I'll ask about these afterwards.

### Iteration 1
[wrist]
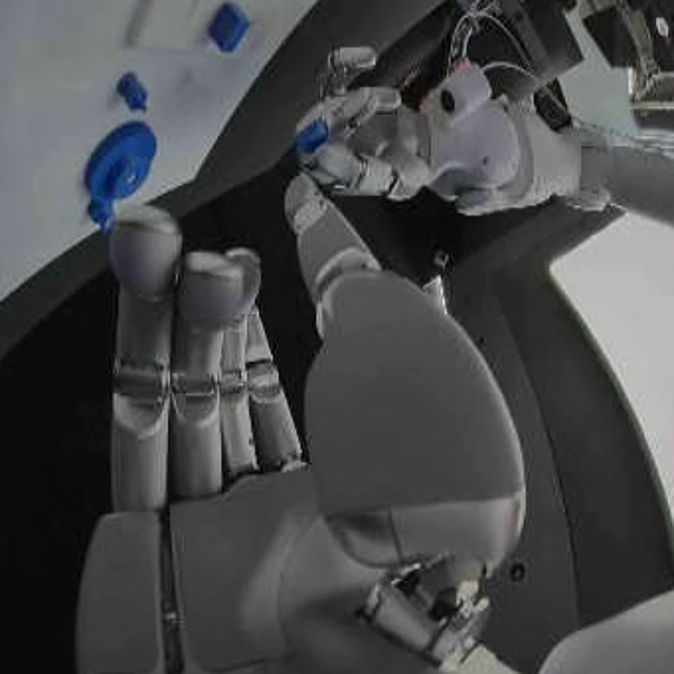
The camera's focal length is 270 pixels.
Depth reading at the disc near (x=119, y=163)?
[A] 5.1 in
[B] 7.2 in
[A] 5.1 in

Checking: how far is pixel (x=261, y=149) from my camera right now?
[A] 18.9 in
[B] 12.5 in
[A] 18.9 in

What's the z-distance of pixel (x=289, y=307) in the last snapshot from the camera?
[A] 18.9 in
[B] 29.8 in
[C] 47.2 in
[C] 47.2 in


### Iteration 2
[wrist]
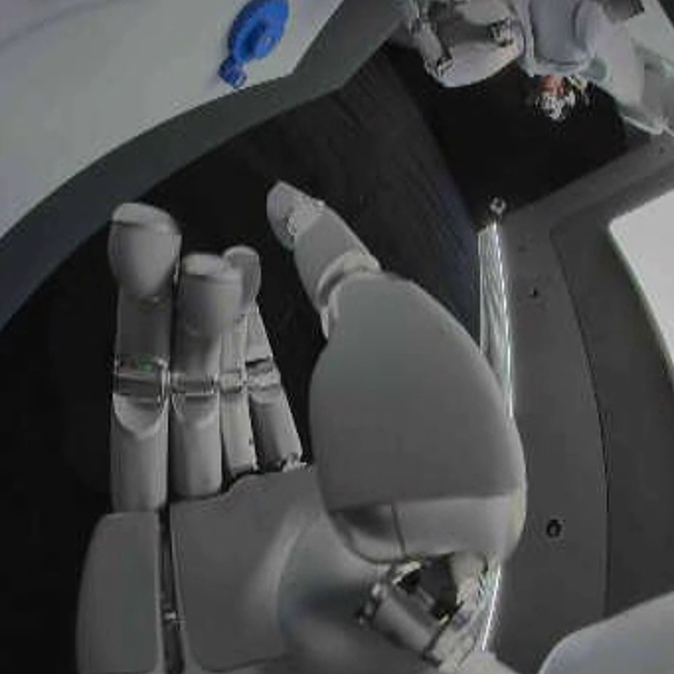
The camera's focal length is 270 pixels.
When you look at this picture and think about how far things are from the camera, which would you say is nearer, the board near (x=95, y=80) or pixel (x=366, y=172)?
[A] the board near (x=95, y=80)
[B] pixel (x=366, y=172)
[A] the board near (x=95, y=80)

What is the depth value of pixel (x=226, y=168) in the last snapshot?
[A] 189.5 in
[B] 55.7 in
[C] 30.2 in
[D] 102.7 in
[C] 30.2 in

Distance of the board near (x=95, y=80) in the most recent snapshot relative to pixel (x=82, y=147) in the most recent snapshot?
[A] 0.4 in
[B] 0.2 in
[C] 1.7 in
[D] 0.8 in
[C] 1.7 in

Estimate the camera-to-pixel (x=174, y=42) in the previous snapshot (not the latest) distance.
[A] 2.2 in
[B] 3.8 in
[B] 3.8 in

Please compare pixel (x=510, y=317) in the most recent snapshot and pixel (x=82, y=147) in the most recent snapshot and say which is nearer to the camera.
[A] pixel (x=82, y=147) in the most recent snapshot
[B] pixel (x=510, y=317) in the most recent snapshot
[A] pixel (x=82, y=147) in the most recent snapshot

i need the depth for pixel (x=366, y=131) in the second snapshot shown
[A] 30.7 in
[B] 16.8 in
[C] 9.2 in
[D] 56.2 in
[D] 56.2 in

